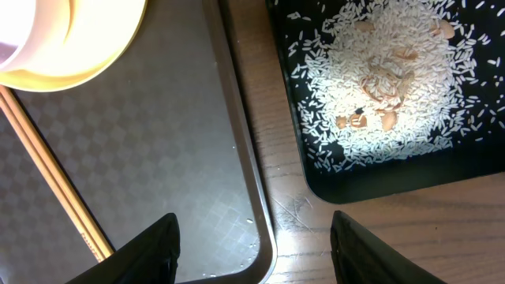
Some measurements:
Prompt: The white bowl at column 35, row 19: nearer than 9 cm to the end effector's fingertips? Yes or no?
Response: no

Prompt: wrist cam: the yellow plate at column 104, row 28 above or below the jaws' center line, how far
Report lengths in centimetres.
Response: 6.9 cm up

Prompt: How far should I advance the hand so its fingertips are level with the yellow plate in centimetres?
Response: 15.4 cm

